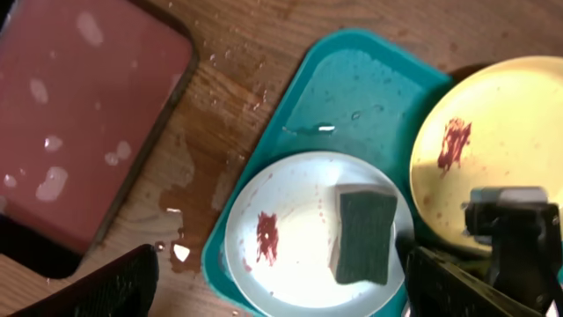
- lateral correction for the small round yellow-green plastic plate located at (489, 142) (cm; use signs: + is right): 20
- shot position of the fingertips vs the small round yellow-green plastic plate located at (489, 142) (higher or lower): lower
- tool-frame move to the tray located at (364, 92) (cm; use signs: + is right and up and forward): [8, 1, 21]
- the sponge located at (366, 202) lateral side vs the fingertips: right
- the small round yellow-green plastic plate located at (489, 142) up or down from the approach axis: down
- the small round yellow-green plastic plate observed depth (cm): 28
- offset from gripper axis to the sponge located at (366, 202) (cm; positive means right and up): [8, -8]
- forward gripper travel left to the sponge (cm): 15
